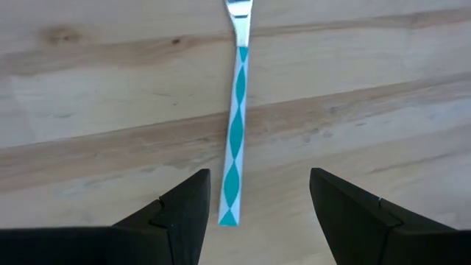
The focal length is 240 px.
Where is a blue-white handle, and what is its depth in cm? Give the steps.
Position in the image: (231, 190)
Endpoints: (228, 225), (241, 46)
Apparent span = √((241 − 228)² + (225 − 46)²) = 179 px
True span ≈ 12.1 cm
Depth = focal length × true span / apparent span = 240 × 12.1 / 179 = 16.2 cm
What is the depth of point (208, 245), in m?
0.184
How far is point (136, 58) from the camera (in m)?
0.134
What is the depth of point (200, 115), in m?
0.152
